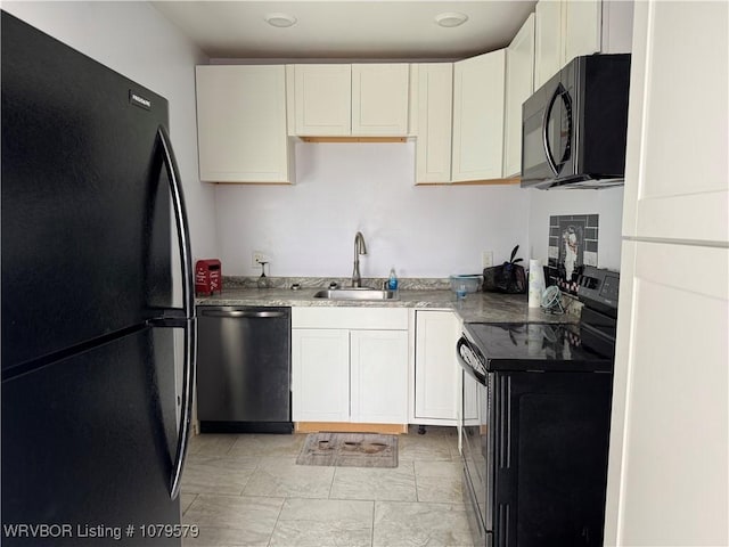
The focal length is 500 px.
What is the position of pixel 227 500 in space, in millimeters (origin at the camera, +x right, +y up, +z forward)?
(-644, -1066, 2355)

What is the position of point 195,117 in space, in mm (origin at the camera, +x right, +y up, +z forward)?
(-1046, 962, 3105)

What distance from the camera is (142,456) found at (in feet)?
3.54

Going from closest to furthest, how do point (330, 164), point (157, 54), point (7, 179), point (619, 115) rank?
point (7, 179) < point (619, 115) < point (157, 54) < point (330, 164)

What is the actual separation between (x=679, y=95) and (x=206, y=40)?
9.70 ft

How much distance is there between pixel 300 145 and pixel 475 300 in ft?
5.10

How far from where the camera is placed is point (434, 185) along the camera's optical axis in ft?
11.1

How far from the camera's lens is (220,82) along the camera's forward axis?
3094 millimetres

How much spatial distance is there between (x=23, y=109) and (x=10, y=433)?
47 cm

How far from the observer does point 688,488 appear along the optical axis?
69 centimetres

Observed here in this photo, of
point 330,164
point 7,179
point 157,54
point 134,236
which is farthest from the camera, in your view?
point 330,164

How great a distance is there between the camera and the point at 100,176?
917 millimetres

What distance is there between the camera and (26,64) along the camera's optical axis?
745 mm

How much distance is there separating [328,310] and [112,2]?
1.82 metres

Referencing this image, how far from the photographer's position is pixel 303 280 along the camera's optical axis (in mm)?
3471

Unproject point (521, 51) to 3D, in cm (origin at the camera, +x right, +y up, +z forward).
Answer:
(79, 112, 255)

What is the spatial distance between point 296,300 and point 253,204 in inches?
34.8

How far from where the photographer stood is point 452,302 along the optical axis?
9.55ft

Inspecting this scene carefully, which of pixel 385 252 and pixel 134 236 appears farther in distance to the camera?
pixel 385 252

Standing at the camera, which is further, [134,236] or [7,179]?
[134,236]

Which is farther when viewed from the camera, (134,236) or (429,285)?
(429,285)

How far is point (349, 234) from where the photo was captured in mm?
3463

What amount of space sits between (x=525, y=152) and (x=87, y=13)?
6.18ft
